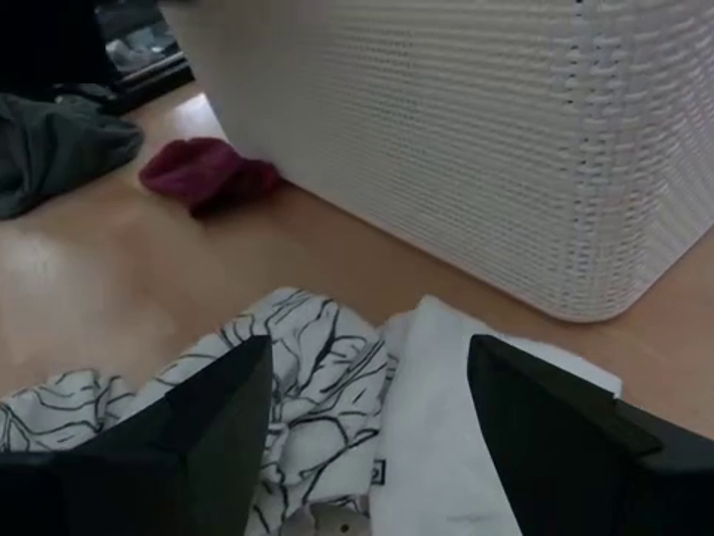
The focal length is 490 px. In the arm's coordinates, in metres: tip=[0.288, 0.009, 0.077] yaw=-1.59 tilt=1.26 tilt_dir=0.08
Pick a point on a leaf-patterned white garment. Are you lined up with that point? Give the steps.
Leaf-patterned white garment: at (330, 362)
Where the gripper would land if lowered straight down: (429, 508)
Offset right in the picture ≈ -0.022 m
Offset up in the picture ≈ 0.037 m
Picture right, in the arm's axes = (cos(yaw), sin(yaw)) = (cos(-1.59), sin(-1.59)) = (-0.019, -1.000)
Picture up, in the arm's axes = (-sin(yaw), cos(yaw)) = (1.000, -0.019)
Move = offset right * picture right + offset up * picture up = -0.022 * (-0.019, -1.000) + 0.037 * (1.000, -0.019) = (0.037, 0.021) m
New position = tip + move = (0.288, 0.009) + (0.037, 0.021) = (0.325, 0.030) m
Distance to move = sqrt(0.037^2 + 0.021^2) = 0.043 m
Lined up (within 0.02 m)? 0.043 >= 0.02, so no
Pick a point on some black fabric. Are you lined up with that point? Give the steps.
Black fabric: at (37, 148)
Where the gripper would land if lowered straight down: (429, 508)
Offset right in the picture ≈ -0.292 m
Offset up in the picture ≈ 0.335 m
Picture right, in the arm's axes = (cos(yaw), sin(yaw)) = (cos(-1.59), sin(-1.59)) = (-0.019, -1.000)
Picture up, in the arm's axes = (-sin(yaw), cos(yaw)) = (1.000, -0.019)
Move = offset right * picture right + offset up * picture up = -0.292 * (-0.019, -1.000) + 0.335 * (1.000, -0.019) = (0.341, 0.286) m
New position = tip + move = (0.288, 0.009) + (0.341, 0.286) = (0.629, 0.295) m
Distance to move = sqrt(0.341^2 + 0.286^2) = 0.445 m
Lined up (within 0.02 m)? 0.445 >= 0.02, so no
